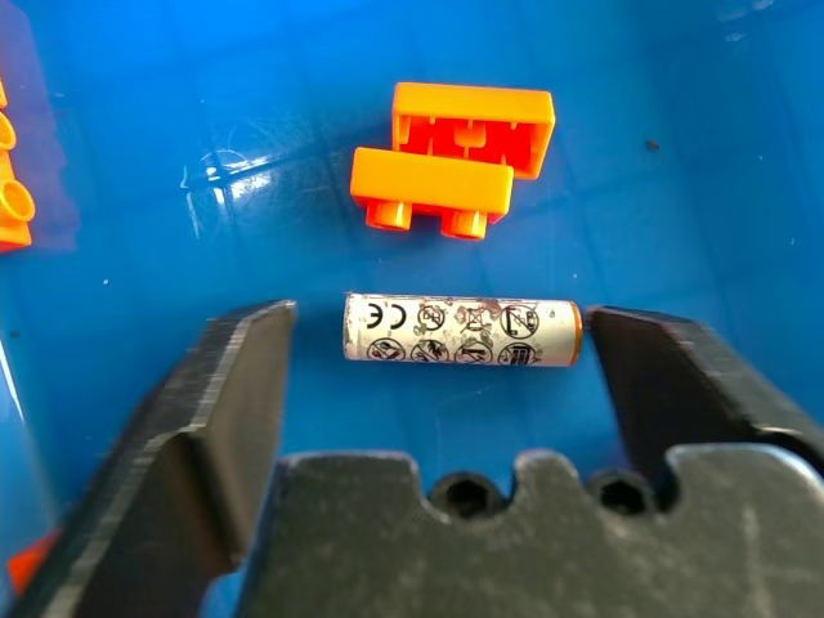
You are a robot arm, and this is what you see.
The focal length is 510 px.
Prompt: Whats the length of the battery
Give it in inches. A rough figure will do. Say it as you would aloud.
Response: two inches

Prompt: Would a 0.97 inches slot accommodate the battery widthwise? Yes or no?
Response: yes

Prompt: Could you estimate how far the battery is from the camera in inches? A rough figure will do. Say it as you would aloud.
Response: four inches

